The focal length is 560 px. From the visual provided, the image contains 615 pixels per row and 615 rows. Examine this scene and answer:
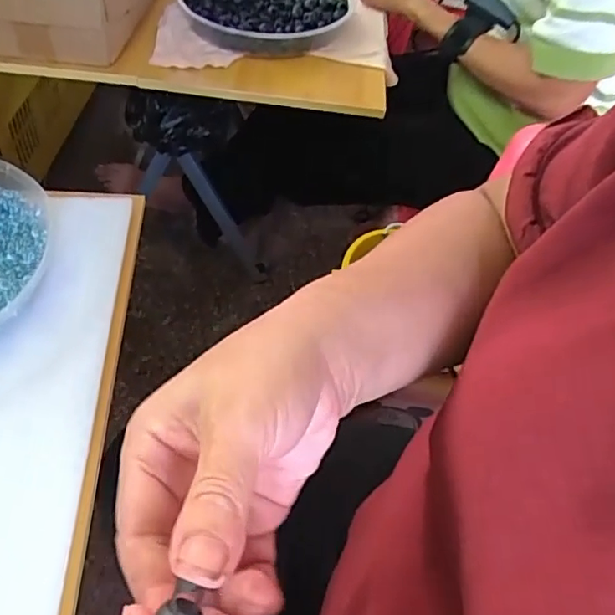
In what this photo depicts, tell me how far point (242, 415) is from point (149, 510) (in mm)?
50

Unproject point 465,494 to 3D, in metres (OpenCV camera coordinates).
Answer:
(0.067, 0.081, 0.261)

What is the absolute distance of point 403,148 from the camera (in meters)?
1.048

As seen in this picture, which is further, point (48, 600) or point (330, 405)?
point (48, 600)

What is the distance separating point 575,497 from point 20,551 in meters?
0.307

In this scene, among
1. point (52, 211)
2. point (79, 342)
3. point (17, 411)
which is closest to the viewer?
point (17, 411)

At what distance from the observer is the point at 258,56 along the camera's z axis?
0.734m

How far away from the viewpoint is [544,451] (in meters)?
0.236

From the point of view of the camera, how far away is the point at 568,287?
269mm

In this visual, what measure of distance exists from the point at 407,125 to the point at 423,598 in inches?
34.06

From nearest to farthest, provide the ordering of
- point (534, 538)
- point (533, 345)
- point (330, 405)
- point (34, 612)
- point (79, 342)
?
point (534, 538) < point (330, 405) < point (533, 345) < point (34, 612) < point (79, 342)

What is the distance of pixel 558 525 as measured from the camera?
0.719ft

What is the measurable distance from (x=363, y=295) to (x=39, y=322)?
0.871 feet

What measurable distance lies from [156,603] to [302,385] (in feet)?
0.293

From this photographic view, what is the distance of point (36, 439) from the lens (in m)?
0.368

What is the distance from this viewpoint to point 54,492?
1.178 ft

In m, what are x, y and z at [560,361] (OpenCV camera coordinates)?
(0.104, 0.022, 0.255)

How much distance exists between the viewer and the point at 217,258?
1.207 metres

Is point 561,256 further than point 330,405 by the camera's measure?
Yes

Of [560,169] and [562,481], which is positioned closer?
[562,481]

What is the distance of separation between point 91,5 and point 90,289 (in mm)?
420

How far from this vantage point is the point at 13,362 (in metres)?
0.384

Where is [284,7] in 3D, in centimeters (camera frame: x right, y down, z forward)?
(-3.5, -42.7, 77.3)
